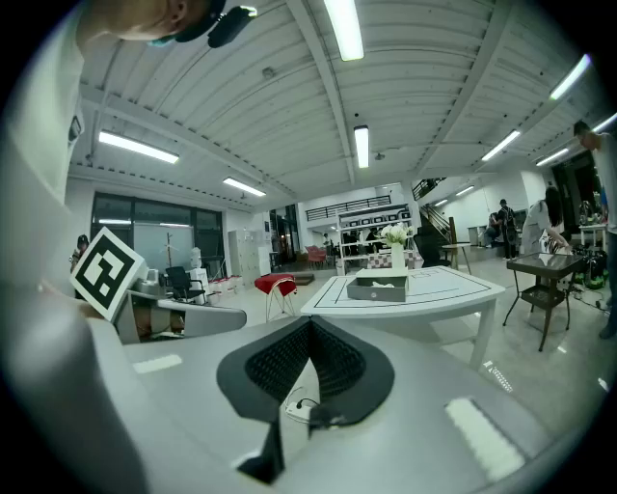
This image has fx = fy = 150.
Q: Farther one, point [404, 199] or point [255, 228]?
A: Point [255, 228]
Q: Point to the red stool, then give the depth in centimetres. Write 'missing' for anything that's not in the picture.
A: [276, 283], 179 cm
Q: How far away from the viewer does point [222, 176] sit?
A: 284 cm
